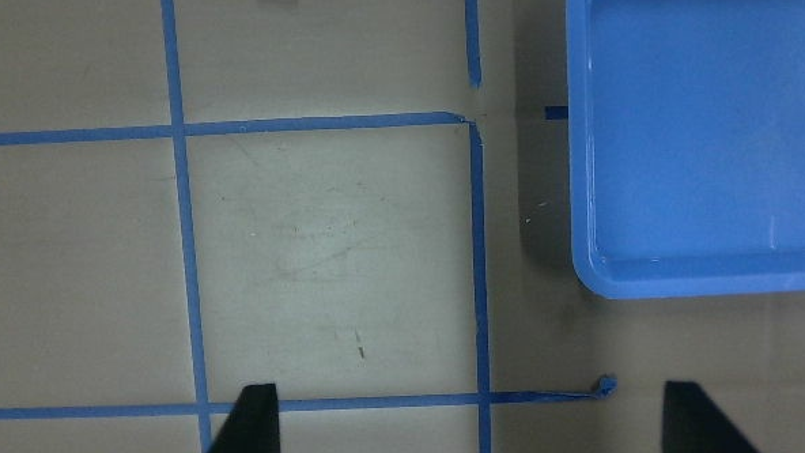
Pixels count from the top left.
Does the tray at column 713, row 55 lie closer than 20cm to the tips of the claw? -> no
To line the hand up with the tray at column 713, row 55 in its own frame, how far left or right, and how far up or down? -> 21.2cm to the right / 10.4cm up
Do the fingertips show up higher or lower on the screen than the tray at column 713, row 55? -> lower
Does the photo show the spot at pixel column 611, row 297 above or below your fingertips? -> above
